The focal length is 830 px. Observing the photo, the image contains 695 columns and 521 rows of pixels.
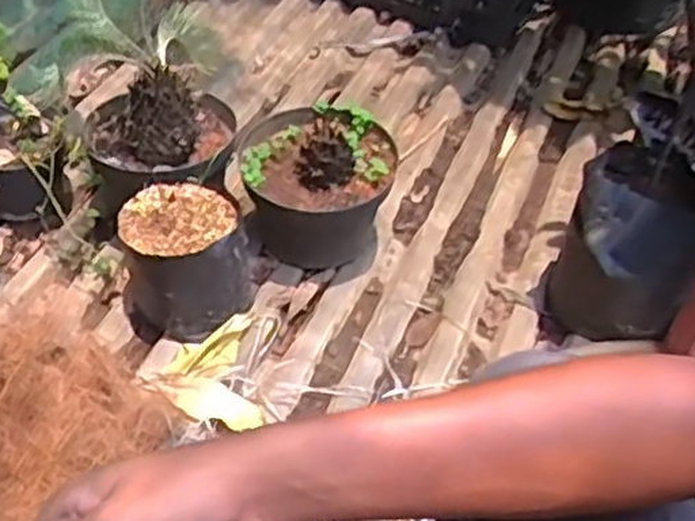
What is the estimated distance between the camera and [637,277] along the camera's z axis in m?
1.018

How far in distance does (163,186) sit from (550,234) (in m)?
0.555

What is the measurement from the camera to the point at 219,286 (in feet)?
3.321

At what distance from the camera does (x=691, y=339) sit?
1059 mm

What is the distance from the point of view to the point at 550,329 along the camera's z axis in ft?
3.643

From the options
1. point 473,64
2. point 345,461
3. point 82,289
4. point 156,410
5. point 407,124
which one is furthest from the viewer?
point 473,64

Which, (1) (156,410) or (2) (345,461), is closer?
(2) (345,461)

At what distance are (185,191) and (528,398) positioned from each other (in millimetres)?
701

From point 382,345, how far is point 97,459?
386 mm

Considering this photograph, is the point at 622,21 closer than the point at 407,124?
No

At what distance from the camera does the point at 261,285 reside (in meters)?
1.133

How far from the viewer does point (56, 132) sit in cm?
115.2

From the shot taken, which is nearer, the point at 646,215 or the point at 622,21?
the point at 646,215

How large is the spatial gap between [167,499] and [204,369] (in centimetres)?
66.5

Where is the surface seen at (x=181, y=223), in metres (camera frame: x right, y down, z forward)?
(-0.207, -0.047, 1.024)

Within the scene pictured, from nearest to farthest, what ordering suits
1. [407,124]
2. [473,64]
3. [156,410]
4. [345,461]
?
[345,461], [156,410], [407,124], [473,64]

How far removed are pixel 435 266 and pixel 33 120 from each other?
615 mm

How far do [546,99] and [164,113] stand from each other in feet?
2.357

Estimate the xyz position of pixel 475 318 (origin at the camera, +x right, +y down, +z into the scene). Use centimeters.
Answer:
(17.0, 7.8, 114.1)

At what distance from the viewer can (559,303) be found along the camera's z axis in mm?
1102

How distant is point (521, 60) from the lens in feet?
5.167

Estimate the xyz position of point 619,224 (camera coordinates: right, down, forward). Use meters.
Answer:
(0.309, -0.041, 0.992)

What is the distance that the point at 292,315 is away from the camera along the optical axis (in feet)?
3.635
